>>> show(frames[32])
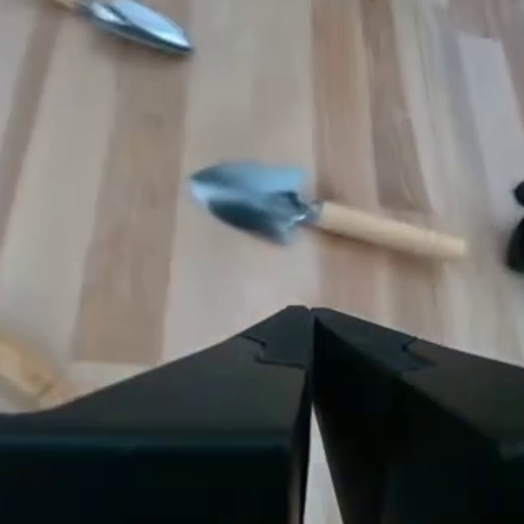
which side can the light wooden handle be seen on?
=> right
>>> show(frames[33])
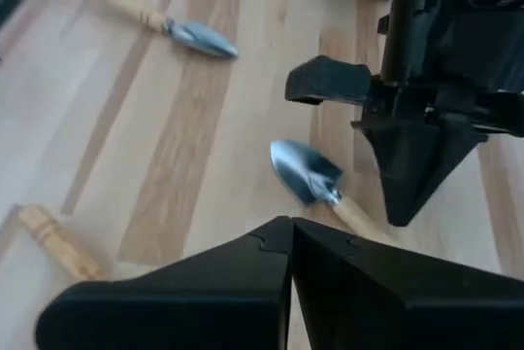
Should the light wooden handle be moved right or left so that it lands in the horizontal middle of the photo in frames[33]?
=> left
